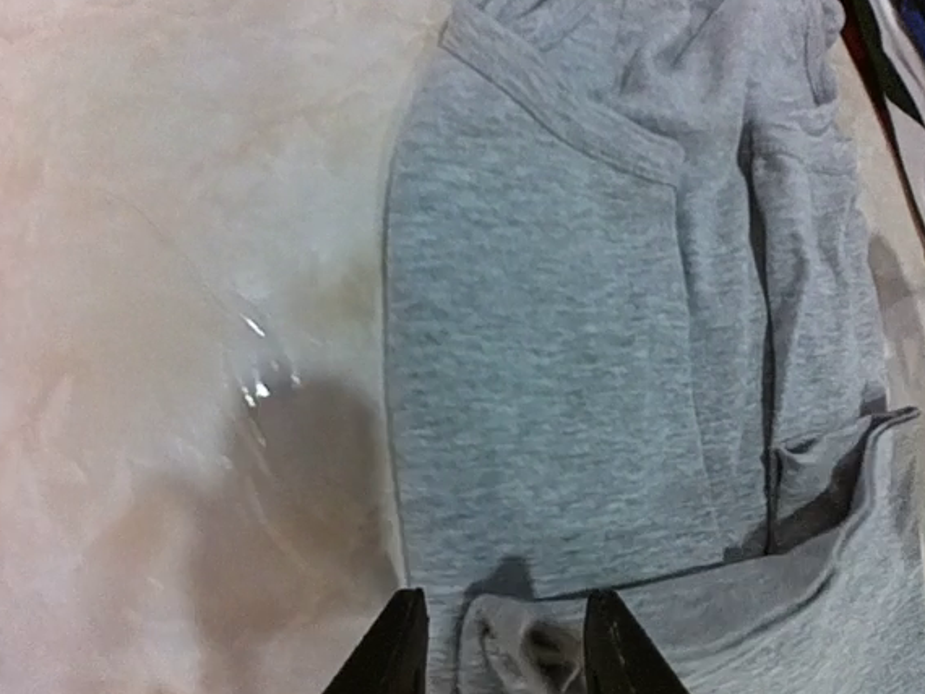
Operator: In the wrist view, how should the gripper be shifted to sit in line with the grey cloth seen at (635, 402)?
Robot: 36 millimetres to the right and 5 millimetres up, then it's aligned.
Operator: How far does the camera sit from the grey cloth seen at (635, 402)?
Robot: Maybe 151 millimetres.
